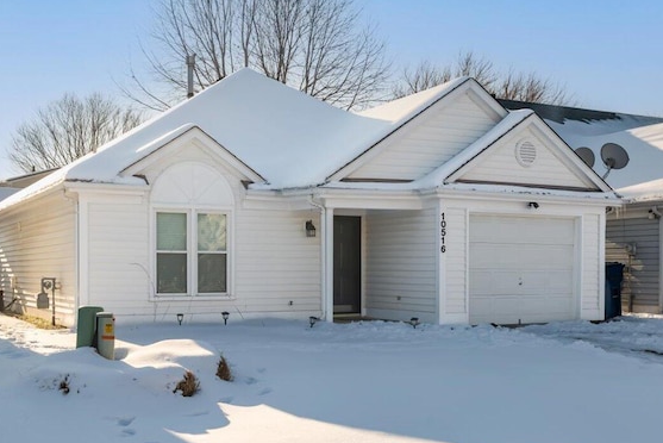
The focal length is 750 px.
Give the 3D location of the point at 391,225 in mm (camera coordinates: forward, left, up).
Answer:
(15647, -1235, -87)

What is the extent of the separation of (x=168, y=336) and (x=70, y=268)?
293 centimetres

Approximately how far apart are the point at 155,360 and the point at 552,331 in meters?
8.39

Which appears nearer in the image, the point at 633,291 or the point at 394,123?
the point at 394,123

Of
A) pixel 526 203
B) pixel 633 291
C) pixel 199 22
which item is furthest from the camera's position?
pixel 199 22

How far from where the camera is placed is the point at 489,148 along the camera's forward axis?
15113mm

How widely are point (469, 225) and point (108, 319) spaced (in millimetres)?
8053

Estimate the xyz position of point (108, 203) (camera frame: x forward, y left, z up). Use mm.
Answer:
(13391, 3987, 330)

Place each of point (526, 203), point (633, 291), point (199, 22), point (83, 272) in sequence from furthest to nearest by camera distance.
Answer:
point (199, 22) → point (633, 291) → point (526, 203) → point (83, 272)

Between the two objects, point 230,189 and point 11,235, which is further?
point 11,235

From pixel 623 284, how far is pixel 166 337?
12.7 metres

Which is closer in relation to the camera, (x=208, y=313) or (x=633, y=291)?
(x=208, y=313)

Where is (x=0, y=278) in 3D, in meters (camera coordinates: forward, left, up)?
(21.84, 9.71, -1.66)

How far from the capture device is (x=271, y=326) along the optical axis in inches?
557

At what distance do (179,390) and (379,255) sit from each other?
861cm

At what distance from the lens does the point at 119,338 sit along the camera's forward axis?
1180 cm

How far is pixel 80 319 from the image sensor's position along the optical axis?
32.3 feet

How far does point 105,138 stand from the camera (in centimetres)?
4478

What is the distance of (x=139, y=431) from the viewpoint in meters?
6.67

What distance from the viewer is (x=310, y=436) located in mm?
6558

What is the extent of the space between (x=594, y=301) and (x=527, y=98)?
112ft

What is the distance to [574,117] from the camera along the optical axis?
93.9ft

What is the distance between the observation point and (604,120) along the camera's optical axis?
96.3 ft
